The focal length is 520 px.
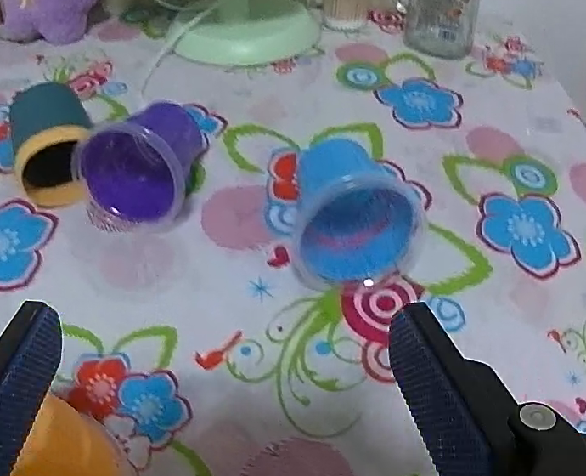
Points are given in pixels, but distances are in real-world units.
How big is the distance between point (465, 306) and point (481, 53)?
0.366 metres

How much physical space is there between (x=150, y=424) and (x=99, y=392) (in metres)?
0.034

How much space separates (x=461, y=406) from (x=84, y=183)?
0.306 m

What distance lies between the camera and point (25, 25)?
53.8 cm

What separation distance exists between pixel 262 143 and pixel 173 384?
0.219 m

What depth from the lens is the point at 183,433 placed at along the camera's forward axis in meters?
0.244

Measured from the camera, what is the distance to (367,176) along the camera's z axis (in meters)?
0.271

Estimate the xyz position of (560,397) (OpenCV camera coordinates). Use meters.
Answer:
(0.151, 0.092, 0.258)

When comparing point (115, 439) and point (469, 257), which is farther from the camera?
point (469, 257)

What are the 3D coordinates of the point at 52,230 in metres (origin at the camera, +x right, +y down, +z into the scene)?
(-0.166, -0.002, 0.336)

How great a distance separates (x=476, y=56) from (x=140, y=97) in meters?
0.369

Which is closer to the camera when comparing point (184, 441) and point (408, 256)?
point (184, 441)

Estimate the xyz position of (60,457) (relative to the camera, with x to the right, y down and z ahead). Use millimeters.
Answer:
(-82, 84, 167)

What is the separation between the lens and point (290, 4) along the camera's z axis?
0.574 m

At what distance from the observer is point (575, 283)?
0.315 metres

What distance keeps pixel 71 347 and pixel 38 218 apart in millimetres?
120

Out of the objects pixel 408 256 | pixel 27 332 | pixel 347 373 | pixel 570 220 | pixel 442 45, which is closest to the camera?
pixel 27 332

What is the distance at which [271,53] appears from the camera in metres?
0.513

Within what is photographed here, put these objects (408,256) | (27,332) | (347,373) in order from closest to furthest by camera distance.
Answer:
(27,332) → (347,373) → (408,256)

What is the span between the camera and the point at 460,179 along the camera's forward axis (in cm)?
38.7

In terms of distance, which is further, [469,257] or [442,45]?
[442,45]

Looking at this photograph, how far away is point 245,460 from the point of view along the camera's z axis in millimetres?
236

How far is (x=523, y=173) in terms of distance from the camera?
0.395 meters
